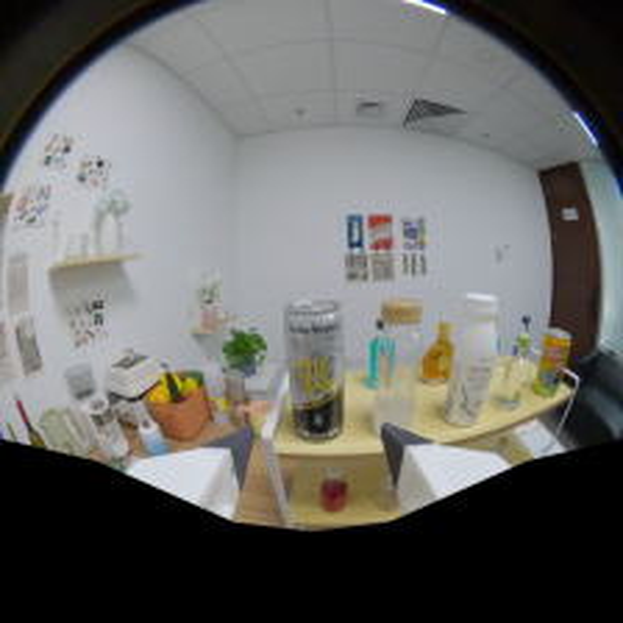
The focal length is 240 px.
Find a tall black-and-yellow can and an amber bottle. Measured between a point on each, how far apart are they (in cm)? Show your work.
Tall black-and-yellow can: at (315, 371), depth ≈ 21.1 cm
Amber bottle: at (438, 354), depth ≈ 32.0 cm
Gap in the image plane ≈ 18.2 cm
Depth gap = 32.0 - 21.1 = 10.9 cm
Total distance = sqrt(gap in the image plane^2 + depth gap^2) = sqrt(18.2^2 + 10.9^2) = 21.2 cm
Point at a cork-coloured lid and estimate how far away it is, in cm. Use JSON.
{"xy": [401, 312], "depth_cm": 20.1}
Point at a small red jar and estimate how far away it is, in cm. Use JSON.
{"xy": [335, 490], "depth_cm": 26.3}
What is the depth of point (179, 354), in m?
1.182
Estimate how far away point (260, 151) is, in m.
1.832
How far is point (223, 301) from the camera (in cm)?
179.1
